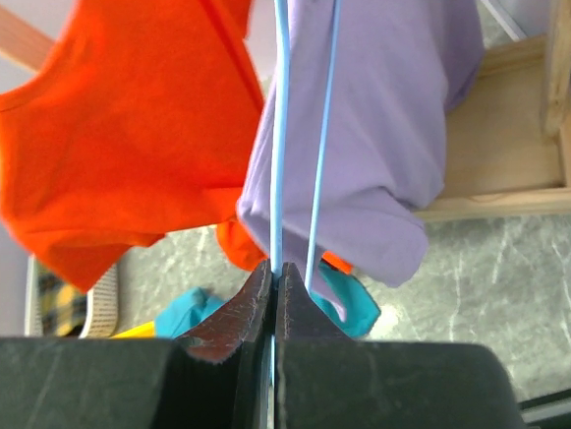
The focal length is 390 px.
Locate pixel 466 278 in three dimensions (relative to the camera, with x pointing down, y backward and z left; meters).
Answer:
(0.088, -0.521, -0.247)

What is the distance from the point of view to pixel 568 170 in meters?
0.449

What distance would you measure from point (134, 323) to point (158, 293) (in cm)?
9.1

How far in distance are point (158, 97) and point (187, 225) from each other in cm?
17.7

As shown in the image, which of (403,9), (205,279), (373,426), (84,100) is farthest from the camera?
(205,279)

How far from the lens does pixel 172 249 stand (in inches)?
32.82

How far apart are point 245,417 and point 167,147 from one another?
49.7 cm

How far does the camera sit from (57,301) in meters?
0.876

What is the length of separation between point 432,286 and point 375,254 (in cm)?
25.5

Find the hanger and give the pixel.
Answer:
[280, 135]

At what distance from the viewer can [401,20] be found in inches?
12.37

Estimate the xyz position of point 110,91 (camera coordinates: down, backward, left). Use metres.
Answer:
(-0.139, -0.443, 0.199)

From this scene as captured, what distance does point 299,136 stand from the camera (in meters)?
0.239

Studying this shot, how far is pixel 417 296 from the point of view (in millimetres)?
548

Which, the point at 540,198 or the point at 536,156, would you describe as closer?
the point at 540,198

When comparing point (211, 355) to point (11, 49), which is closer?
point (211, 355)

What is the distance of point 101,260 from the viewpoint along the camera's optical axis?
1.731ft

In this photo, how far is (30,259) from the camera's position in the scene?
96.6 cm
